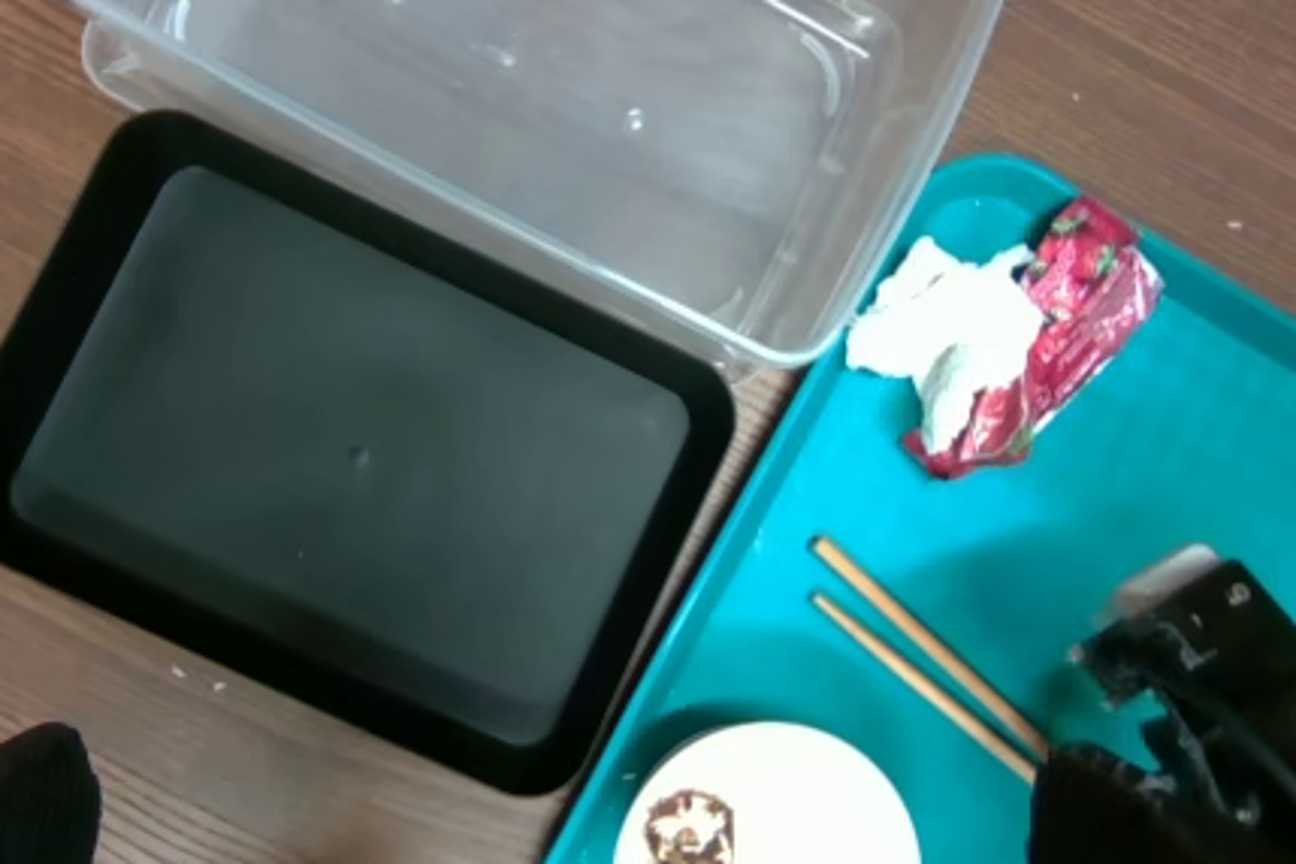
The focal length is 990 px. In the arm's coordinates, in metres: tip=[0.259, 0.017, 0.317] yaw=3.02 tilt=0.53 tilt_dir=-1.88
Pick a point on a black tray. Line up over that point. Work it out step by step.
Black tray: pixel (327, 448)
Going straight down, the gripper lands at: (482, 566)
Offset right in the picture ~ -0.065 m
Offset up in the picture ~ 0.049 m
Picture right, in the arm's axes = (cos(yaw), sin(yaw)) = (cos(3.02), sin(3.02)) = (-0.993, 0.121)
Picture up, in the arm's axes = (-sin(yaw), cos(yaw)) = (-0.121, -0.993)
Move = offset right * picture right + offset up * picture up = -0.065 * (-0.993, 0.121) + 0.049 * (-0.121, -0.993) = (0.059, -0.057) m
Goal = tip + move = (0.259, 0.017) + (0.059, -0.057) = (0.318, -0.040) m
Distance to move = sqrt(0.059**2 + (-0.057)**2) = 0.082 m
Lined up already (within 0.02 m)? 0.082 >= 0.02, so no
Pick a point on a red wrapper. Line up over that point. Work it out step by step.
Red wrapper: pixel (1092, 282)
Going straight down, the gripper lands at: (482, 566)
Offset right in the picture ~ 0.260 m
Offset up in the picture ~ 0.124 m
Picture right, in the arm's axes = (cos(yaw), sin(yaw)) = (cos(3.02), sin(3.02)) = (-0.993, 0.121)
Picture up, in the arm's axes = (-sin(yaw), cos(yaw)) = (-0.121, -0.993)
Move = offset right * picture right + offset up * picture up = 0.260 * (-0.993, 0.121) + 0.124 * (-0.121, -0.993) = (-0.273, -0.092) m
Goal = tip + move = (0.259, 0.017) + (-0.273, -0.092) = (-0.014, -0.075) m
Distance to move = sqrt((-0.273)**2 + (-0.092)**2) = 0.288 m
Lined up already (within 0.02 m)? 0.288 >= 0.02, so no
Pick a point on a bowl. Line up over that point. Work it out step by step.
Bowl: pixel (823, 826)
Going straight down, the gripper lands at: (482, 566)
Offset right in the picture ~ 0.140 m
Offset up in the picture ~ -0.104 m
Picture right, in the arm's axes = (cos(yaw), sin(yaw)) = (cos(3.02), sin(3.02)) = (-0.993, 0.121)
Picture up, in the arm's axes = (-sin(yaw), cos(yaw)) = (-0.121, -0.993)
Move = offset right * picture right + offset up * picture up = 0.140 * (-0.993, 0.121) + (-0.104) * (-0.121, -0.993) = (-0.126, 0.120) m
Goal = tip + move = (0.259, 0.017) + (-0.126, 0.120) = (0.133, 0.137) m
Distance to move = sqrt((-0.126)**2 + 0.120**2) = 0.174 m
Lined up already (within 0.02 m)? 0.174 >= 0.02, so no
